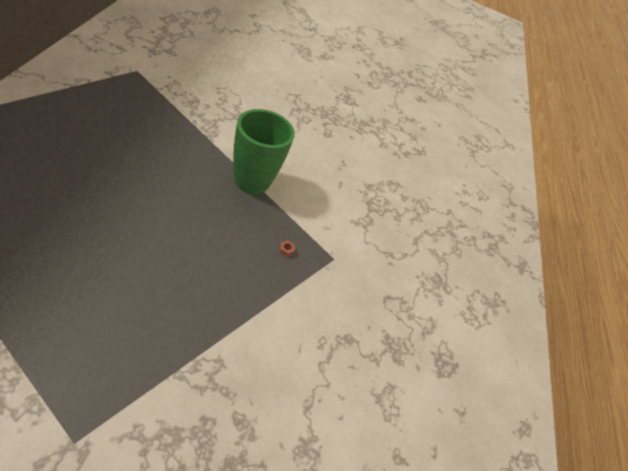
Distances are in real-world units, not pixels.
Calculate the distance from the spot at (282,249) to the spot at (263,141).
4.7 inches

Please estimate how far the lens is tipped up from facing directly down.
43°

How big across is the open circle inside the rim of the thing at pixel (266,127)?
1.9 inches

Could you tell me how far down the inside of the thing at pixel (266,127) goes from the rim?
2.7 inches

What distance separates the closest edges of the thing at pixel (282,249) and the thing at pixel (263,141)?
2.5 inches

